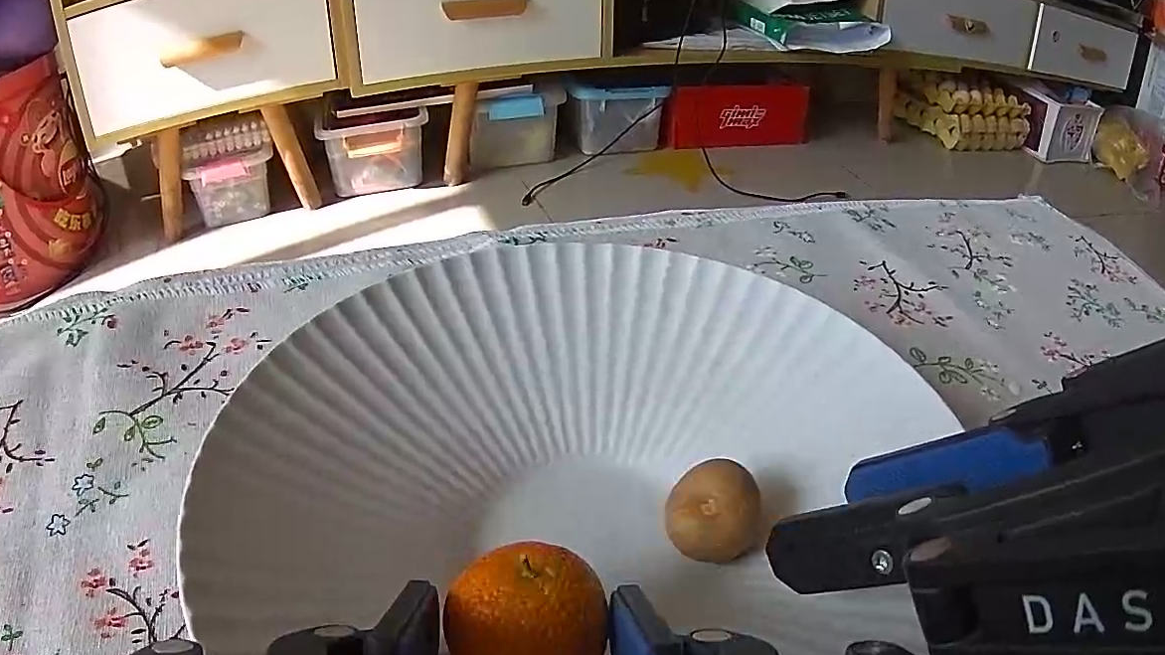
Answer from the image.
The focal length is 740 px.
Operator: Would you mind estimating how wide the kiwi @ x=712, y=509 is? (in m) A rough figure will do.
Robot: 0.03 m
Operator: What's the camera depth reading for the kiwi @ x=712, y=509? (in m) A rough figure will do.
Robot: 0.19 m
Operator: How much distance separates the camera from the orange @ x=527, y=619? (in m) A rough figure will do.
Robot: 0.14 m
Operator: Which object has the greater depth, the white ribbed plate @ x=546, y=369 or the red bucket @ x=15, y=178?
Robot: The red bucket
